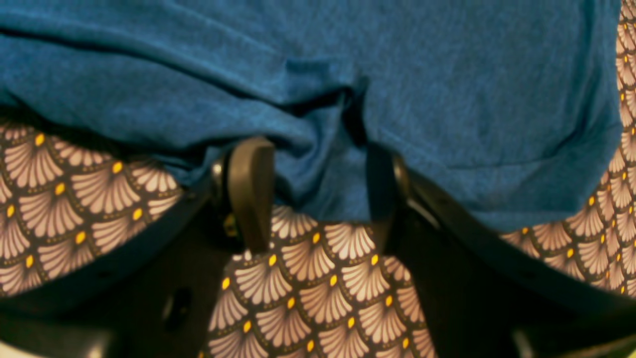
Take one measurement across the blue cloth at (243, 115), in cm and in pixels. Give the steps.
Real size ≈ 35.1 cm
Edges: (41, 115), (618, 115)
Size in the image = 618 - 41 = 577 px
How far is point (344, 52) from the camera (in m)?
0.17
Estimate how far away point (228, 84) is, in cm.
14.5
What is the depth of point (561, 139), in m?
0.19
